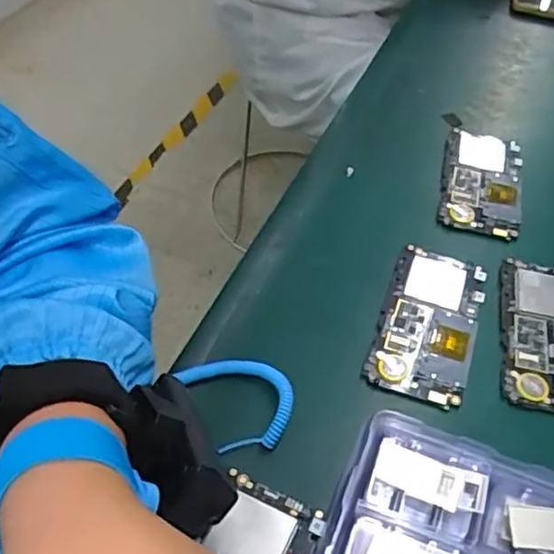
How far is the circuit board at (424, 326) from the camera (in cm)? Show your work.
Edges: (452, 258), (408, 397)
Real size ≈ 10.3 cm
Size in the image = √((452 − 408)² + (397 − 258)²) = 146 px
Focal length ≈ 650 px
Distance from the camera = focal length × real size ÷ size in the image = 650 × 10.3 ÷ 146 = 45.9 cm
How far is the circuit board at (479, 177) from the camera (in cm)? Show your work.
Edges: (480, 134), (481, 234)
Real size ≈ 8.7 cm
Size in the image = √((481 − 480)² + (234 − 134)²) = 100 px
Distance from the camera = focal length × real size ÷ size in the image = 650 × 8.7 ÷ 100 = 56.5 cm
